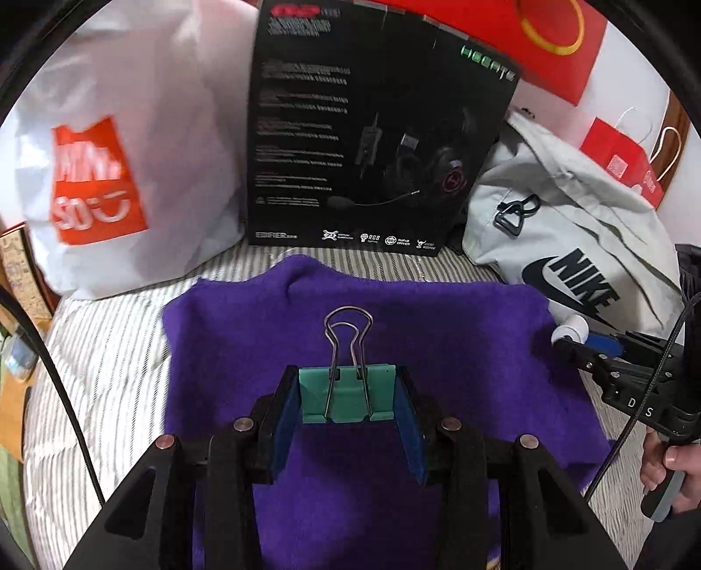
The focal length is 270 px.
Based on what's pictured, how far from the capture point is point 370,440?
0.531 feet

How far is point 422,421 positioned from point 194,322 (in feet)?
0.515

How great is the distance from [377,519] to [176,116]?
276 mm

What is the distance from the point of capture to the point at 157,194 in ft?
0.431

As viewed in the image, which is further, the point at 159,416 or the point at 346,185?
the point at 346,185

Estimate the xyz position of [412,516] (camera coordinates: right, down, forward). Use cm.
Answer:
(4.3, 13.8, 13.1)

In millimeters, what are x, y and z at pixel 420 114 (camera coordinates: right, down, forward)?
(59, -149, 167)

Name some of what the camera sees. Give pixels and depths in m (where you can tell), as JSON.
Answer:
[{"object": "striped bedsheet", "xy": [110, 351]}, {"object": "purple cloth", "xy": [438, 342], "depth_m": 0.218}, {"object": "green binder clip", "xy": [348, 397], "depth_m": 0.113}, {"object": "black headset box", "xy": [377, 123], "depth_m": 0.174}, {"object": "orange logo", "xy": [110, 154]}, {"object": "white container", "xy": [570, 331], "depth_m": 0.153}]

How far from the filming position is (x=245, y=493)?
1.92 inches

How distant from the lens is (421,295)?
0.214 meters

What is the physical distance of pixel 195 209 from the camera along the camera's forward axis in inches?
6.98

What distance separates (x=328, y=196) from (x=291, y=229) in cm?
5.1

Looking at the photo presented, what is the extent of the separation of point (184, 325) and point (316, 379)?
0.354ft

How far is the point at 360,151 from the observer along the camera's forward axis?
19.3 centimetres

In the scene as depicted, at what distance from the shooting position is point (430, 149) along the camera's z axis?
0.193m

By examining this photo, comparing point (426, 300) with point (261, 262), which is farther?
point (261, 262)

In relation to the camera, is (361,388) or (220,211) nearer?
(361,388)

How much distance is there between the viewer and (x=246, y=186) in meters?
0.219
